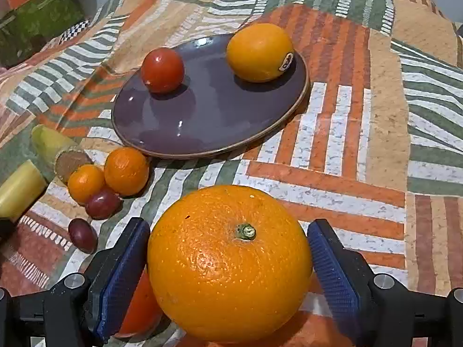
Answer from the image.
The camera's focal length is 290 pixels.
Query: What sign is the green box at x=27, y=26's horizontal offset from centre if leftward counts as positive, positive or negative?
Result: positive
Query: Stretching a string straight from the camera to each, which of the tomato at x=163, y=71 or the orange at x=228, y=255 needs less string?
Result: the orange
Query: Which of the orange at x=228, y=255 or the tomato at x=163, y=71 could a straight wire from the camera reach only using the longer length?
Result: the tomato
